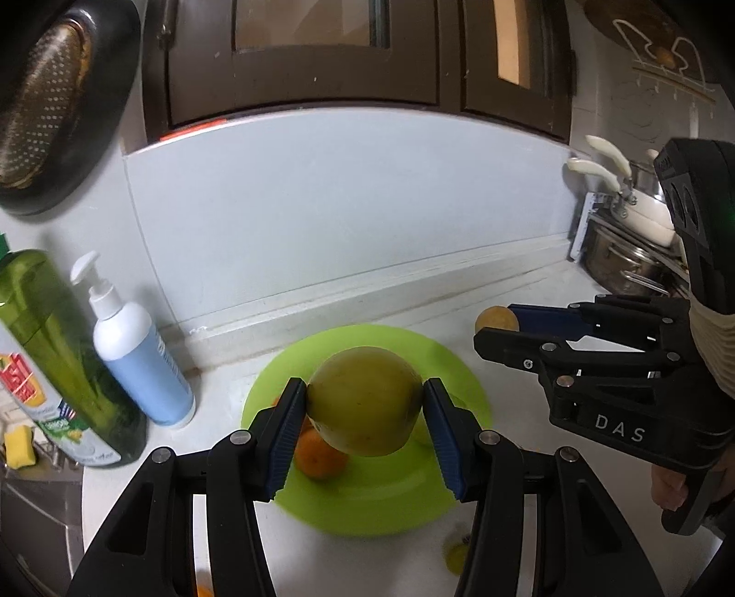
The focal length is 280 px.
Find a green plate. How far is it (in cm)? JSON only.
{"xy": [396, 492], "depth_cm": 18.4}
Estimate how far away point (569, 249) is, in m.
0.50
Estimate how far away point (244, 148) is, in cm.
20.2
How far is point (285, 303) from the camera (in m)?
0.31
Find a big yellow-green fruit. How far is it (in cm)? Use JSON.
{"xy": [363, 397], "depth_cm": 10.1}
